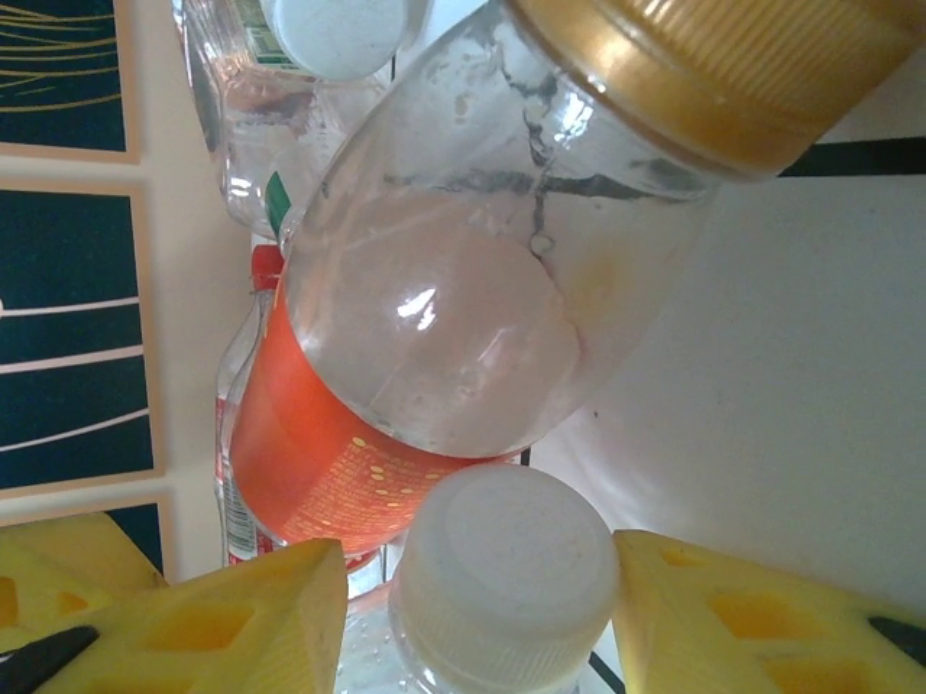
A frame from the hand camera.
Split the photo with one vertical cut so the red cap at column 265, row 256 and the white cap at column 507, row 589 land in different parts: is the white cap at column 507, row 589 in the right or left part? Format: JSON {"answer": "right"}
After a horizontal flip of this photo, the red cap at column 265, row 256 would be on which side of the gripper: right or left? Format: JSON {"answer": "right"}
